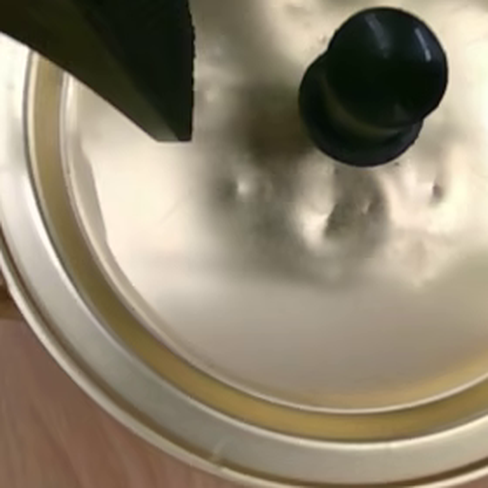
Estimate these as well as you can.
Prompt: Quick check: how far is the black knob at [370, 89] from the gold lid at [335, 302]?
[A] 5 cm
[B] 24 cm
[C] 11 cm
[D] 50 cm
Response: A

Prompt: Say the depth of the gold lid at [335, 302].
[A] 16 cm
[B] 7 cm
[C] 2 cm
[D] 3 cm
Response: A

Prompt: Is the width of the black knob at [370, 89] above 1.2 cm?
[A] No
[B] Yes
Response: B

